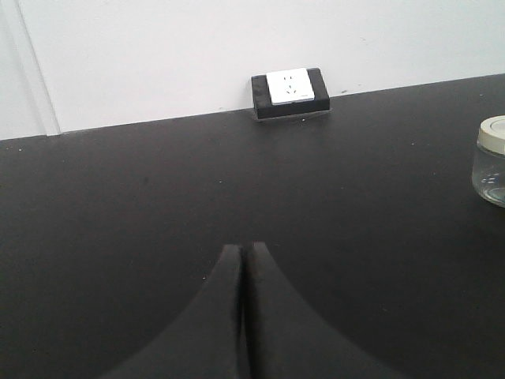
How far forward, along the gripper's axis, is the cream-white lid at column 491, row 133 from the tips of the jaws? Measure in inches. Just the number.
10.8

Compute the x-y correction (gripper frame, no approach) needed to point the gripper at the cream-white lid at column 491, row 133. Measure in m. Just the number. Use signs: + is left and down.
(-0.252, 0.039)

